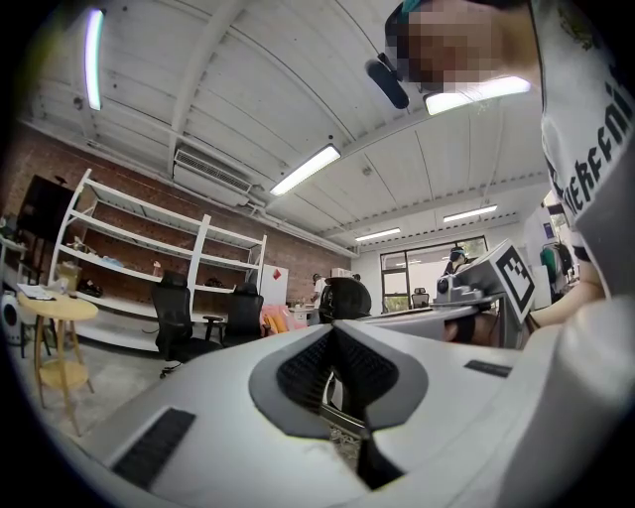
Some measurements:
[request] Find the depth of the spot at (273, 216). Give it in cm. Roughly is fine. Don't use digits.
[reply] Two hundred seventy-one centimetres.
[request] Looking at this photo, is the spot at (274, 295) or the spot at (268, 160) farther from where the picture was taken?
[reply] The spot at (274, 295).
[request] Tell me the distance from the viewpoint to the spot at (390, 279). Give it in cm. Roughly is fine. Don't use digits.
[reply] Three hundred eighty-one centimetres.
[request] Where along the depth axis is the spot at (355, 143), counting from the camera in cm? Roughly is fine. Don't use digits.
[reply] One hundred thirty-five centimetres.
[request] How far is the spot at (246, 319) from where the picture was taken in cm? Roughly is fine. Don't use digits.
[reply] One hundred fifty-eight centimetres.
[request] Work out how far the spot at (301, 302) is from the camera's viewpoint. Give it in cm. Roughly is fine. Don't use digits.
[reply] Two hundred ninety centimetres.
